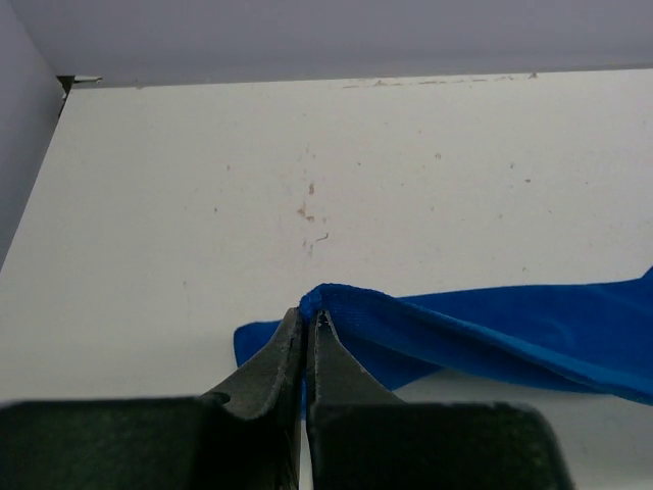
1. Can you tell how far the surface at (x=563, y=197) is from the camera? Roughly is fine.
Around 45 centimeters.
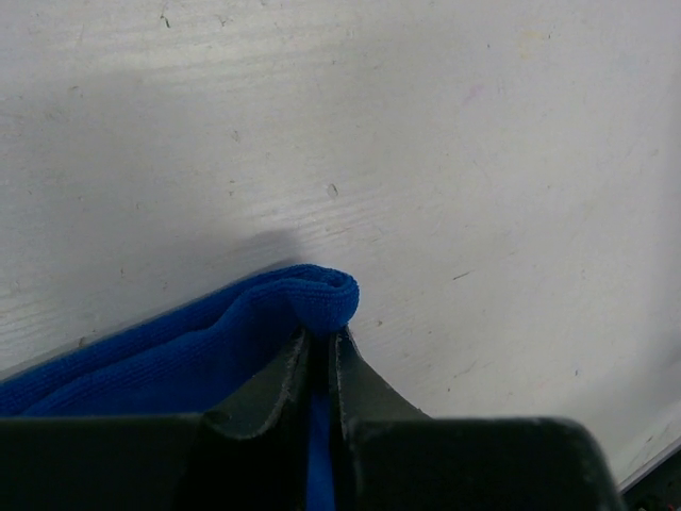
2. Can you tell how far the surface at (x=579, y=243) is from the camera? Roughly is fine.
Around 24 centimeters.
